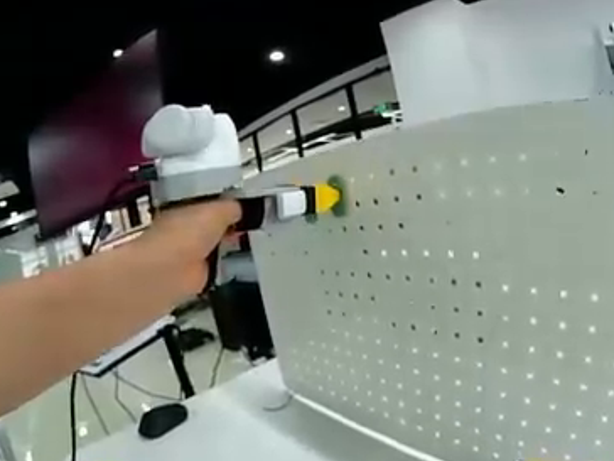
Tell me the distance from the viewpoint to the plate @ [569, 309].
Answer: 8.3 inches
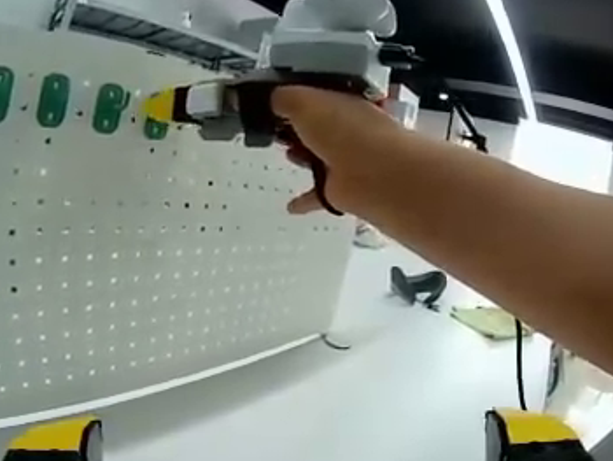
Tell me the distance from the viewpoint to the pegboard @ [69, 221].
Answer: 10.8 inches
